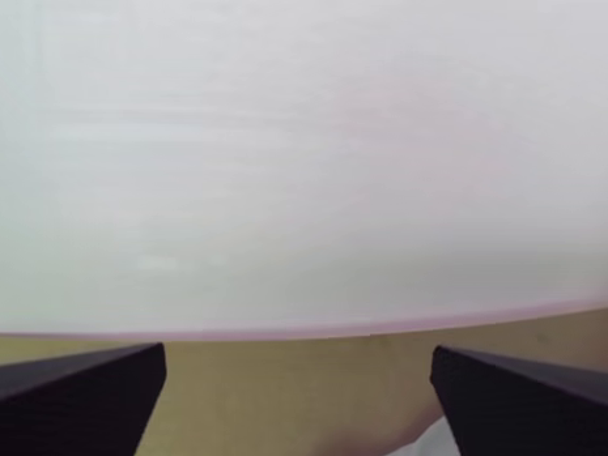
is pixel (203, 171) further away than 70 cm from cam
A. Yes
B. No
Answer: B
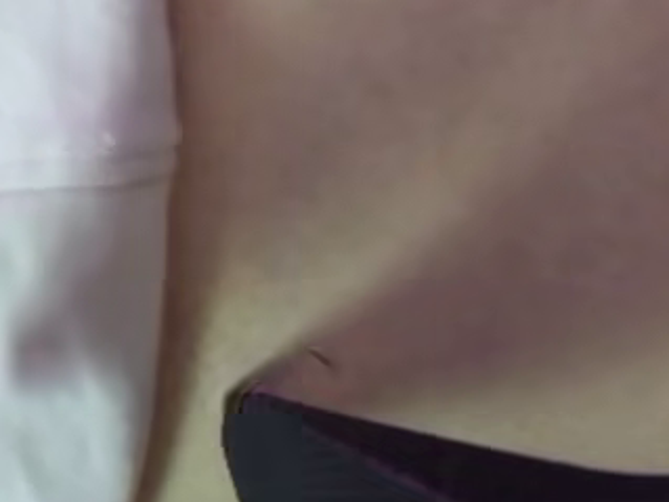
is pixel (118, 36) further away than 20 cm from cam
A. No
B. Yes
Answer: A
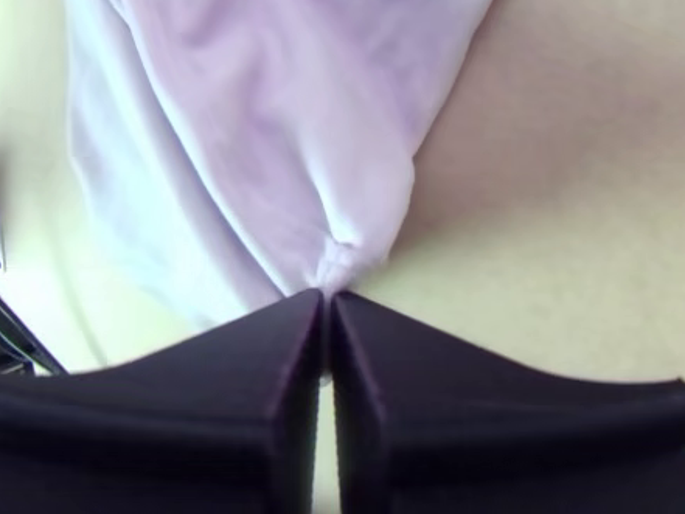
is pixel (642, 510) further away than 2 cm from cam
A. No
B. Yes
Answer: B
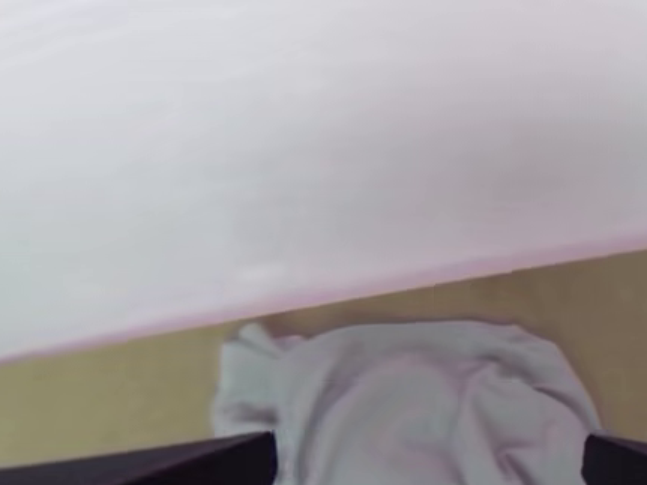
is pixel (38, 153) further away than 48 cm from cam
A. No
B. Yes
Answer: A
